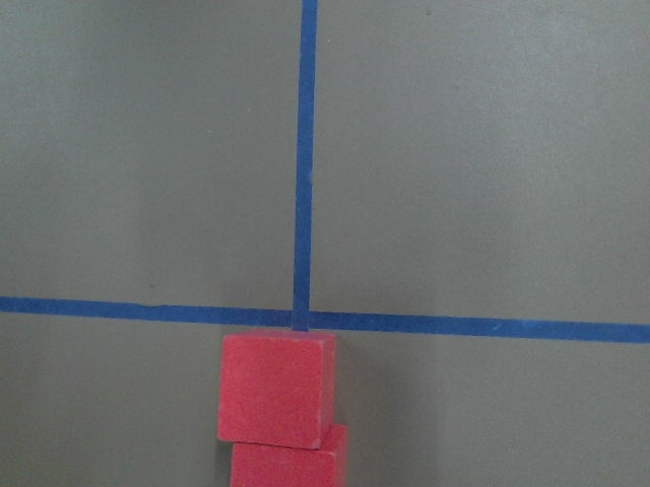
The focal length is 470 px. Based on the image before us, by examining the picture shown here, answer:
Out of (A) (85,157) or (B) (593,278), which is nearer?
(B) (593,278)

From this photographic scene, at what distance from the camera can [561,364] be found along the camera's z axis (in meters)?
0.251

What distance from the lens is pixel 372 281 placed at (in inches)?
10.69

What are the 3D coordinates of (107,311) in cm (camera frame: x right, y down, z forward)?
(-13.8, 4.4, 29.5)

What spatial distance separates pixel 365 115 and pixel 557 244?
132 millimetres

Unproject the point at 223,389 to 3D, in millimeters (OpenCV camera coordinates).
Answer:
(-49, 72, 229)

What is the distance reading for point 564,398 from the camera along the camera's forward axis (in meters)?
0.249

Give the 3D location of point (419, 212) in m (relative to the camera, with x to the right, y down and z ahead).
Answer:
(0.055, -0.017, 0.272)

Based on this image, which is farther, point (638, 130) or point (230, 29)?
point (230, 29)

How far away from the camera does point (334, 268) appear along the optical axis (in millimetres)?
276

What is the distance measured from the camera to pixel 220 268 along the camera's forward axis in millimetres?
287

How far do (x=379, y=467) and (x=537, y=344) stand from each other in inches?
4.33

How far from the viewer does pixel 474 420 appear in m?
0.254

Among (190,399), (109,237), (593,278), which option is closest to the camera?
(593,278)

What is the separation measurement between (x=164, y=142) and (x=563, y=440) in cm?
29.1

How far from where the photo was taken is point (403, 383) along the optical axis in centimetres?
26.2

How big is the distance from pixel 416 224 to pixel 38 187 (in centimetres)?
25.1

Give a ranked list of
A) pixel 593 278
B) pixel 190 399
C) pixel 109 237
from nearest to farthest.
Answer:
pixel 593 278 → pixel 190 399 → pixel 109 237

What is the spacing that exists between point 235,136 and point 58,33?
0.154 metres

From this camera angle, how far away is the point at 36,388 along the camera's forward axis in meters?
0.298

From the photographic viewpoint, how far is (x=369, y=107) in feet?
0.931

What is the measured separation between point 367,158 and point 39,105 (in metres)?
0.229
